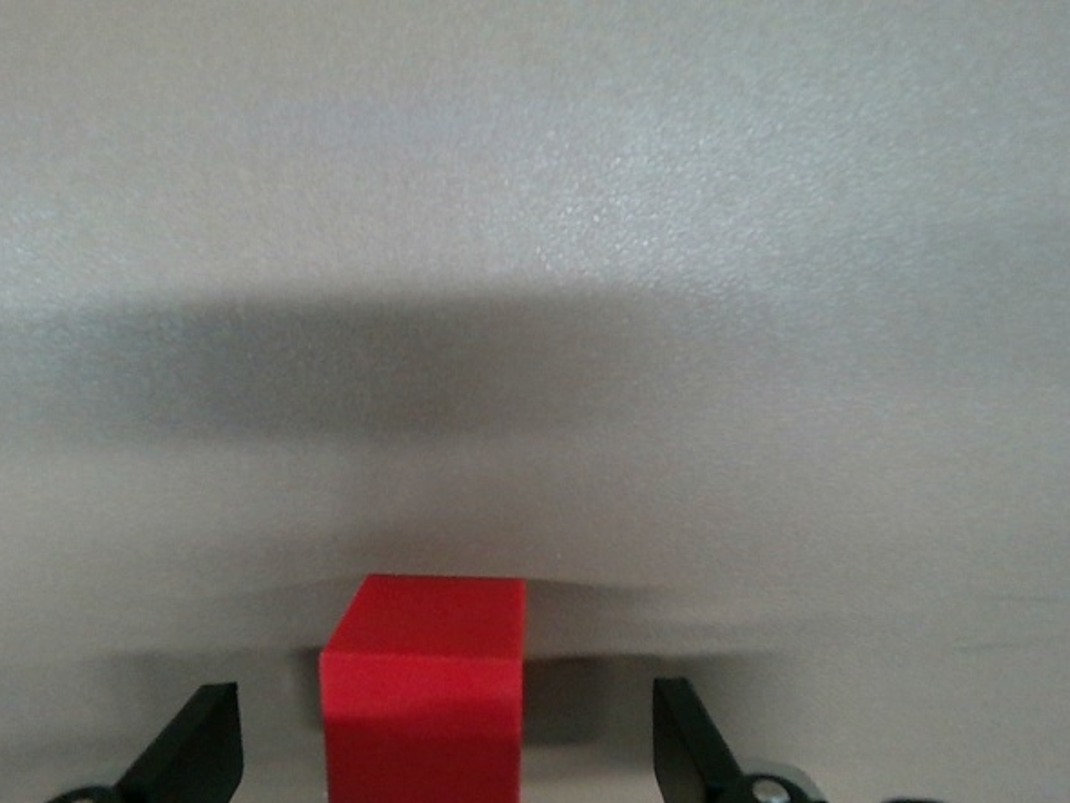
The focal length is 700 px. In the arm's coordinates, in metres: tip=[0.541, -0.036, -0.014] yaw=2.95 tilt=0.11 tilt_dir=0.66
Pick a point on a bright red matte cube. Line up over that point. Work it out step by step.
Bright red matte cube: pixel (423, 653)
Spot straight below the gripper: (448, 693)
Gap right in the image ≈ 0.001 m
Gap up in the image ≈ 0.031 m
Image right, in the arm's axes = (cos(yaw), sin(yaw)) = (cos(2.95), sin(2.95)) = (-0.982, 0.190)
Image up, in the arm's axes = (-sin(yaw), cos(yaw)) = (-0.190, -0.982)
Move = gap right × image right + gap up × image up = 0.001 × (-0.982, 0.190) + 0.031 × (-0.190, -0.982) = (-0.007, -0.030) m
Goal = tip + move = (0.541, -0.036) + (-0.007, -0.030) = (0.534, -0.066) m
Length of the move = √((-0.007)² + (-0.030)²) = 0.031 m
Lined up to begin with (within 0.02 m)? 0.031 ≥ 0.02, so no
